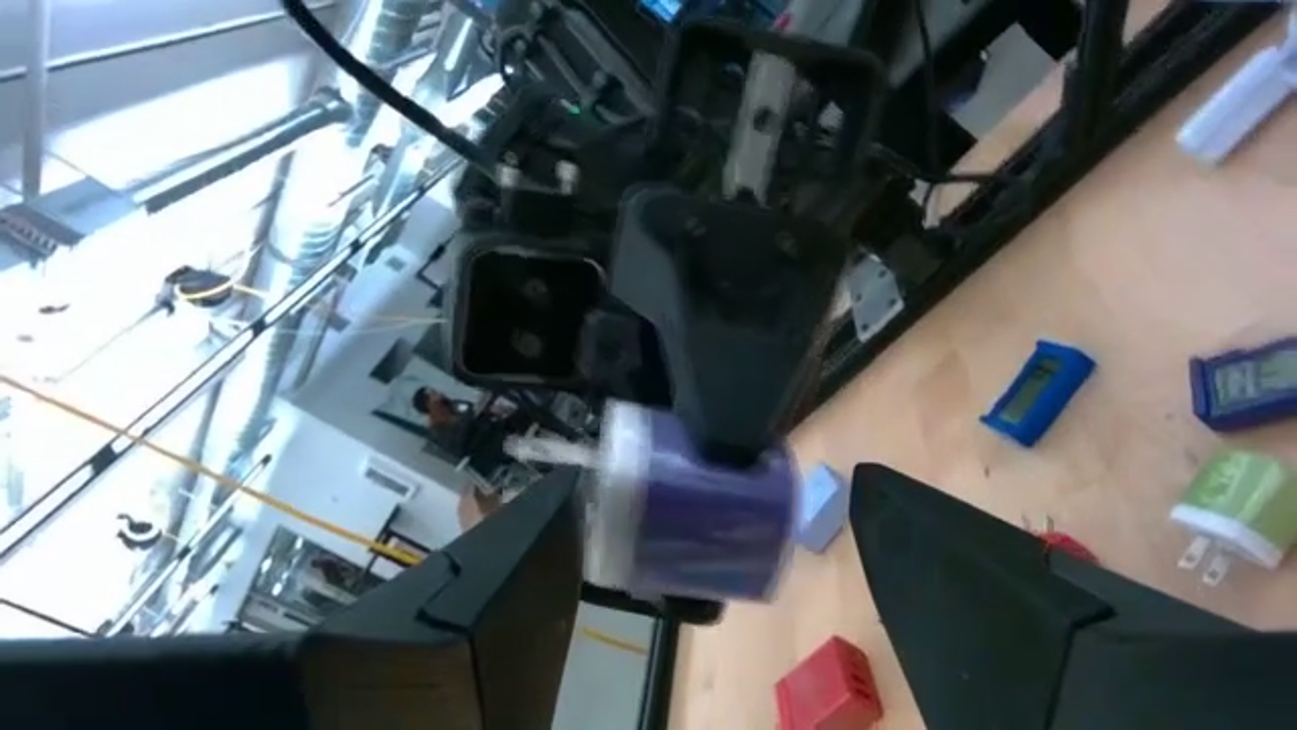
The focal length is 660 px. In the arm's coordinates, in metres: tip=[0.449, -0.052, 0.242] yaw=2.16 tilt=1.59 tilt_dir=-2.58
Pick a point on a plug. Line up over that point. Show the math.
Plug: at (698, 516)
Spot straight below the gripper: (741, 505)
Gap right in the image ≈ -0.007 m
Gap up in the image ≈ 0.002 m
Image right, in the arm's axes = (cos(yaw), sin(yaw)) = (cos(2.16), sin(2.16)) = (-0.556, 0.831)
Image up, in the arm's axes = (-sin(yaw), cos(yaw)) = (-0.831, -0.556)
Move = gap right × image right + gap up × image up = -0.007 × (-0.556, 0.831) + 0.002 × (-0.831, -0.556) = (0.002, -0.007) m
New position = tip + move = (0.449, -0.052) + (0.002, -0.007) = (0.451, -0.059) m
Length of the move = √(0.002² + (-0.007)²) = 0.007 m
Lined up already (within 0.02 m)? 0.007 < 0.02, so yes
